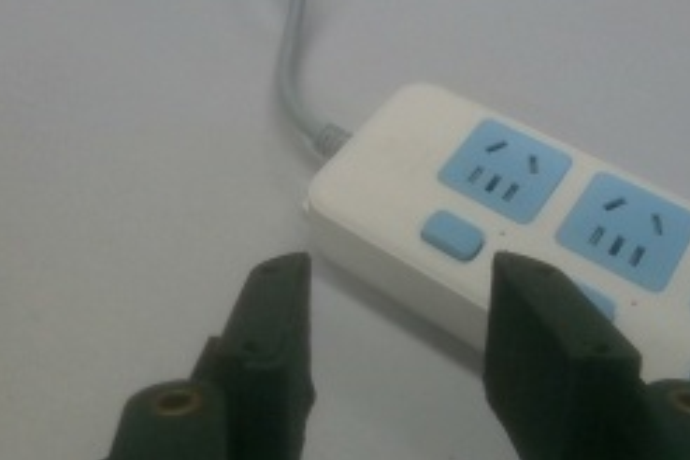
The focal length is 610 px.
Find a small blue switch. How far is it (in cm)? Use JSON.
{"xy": [452, 237], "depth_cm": 18.2}
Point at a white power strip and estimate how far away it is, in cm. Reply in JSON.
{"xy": [450, 186], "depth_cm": 19.5}
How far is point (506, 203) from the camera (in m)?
0.19
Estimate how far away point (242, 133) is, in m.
0.25
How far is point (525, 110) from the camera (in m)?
0.25
